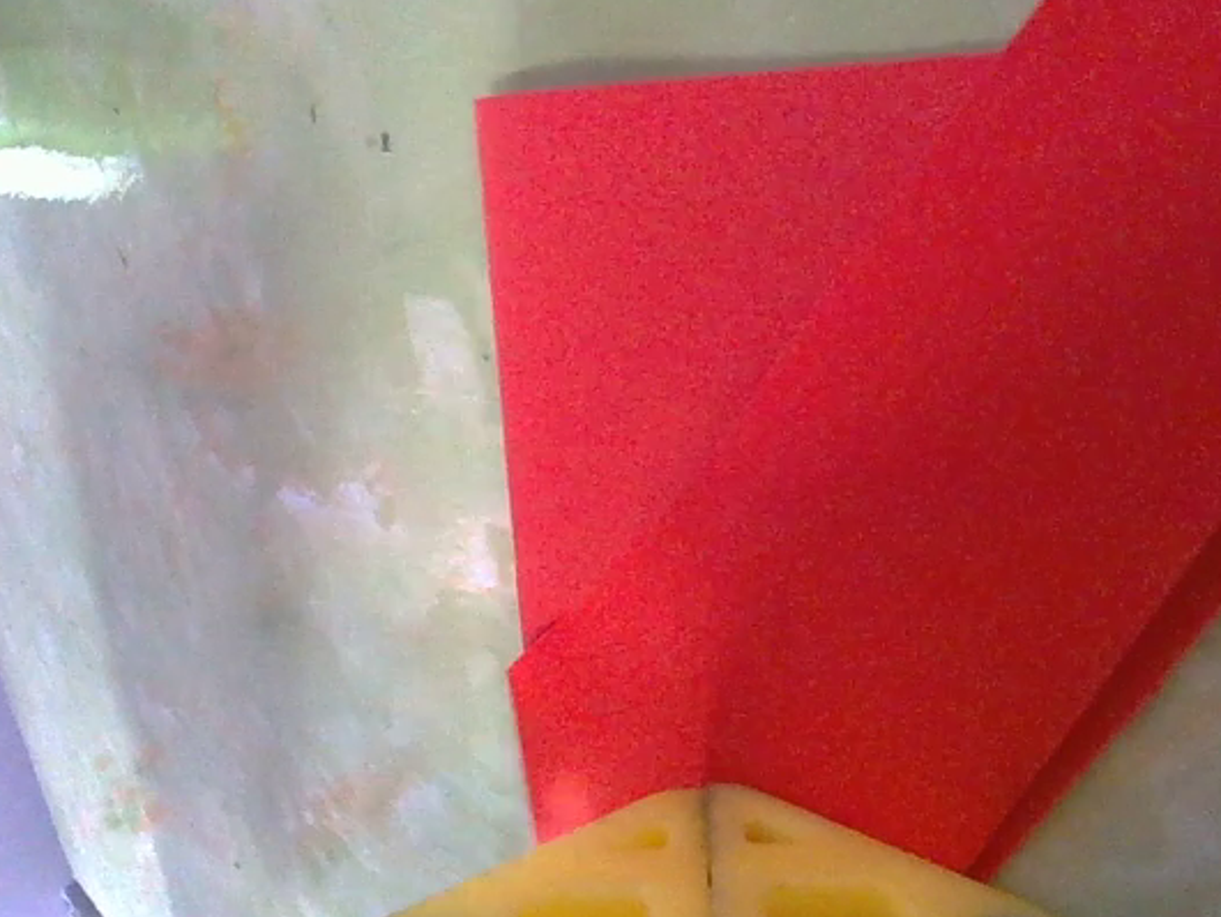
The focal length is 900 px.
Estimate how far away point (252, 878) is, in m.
0.245
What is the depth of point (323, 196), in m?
0.116
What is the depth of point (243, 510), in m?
0.168
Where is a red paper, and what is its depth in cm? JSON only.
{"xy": [1070, 337], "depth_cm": 5.5}
